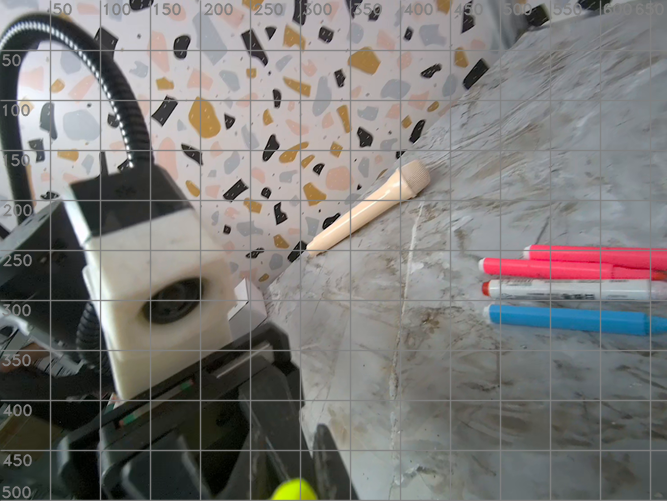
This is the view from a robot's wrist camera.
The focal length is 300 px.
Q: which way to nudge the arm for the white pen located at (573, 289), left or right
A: That's right.
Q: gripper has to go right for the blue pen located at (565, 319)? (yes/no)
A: yes
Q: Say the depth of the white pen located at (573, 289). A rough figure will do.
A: 24 centimeters, roughly.
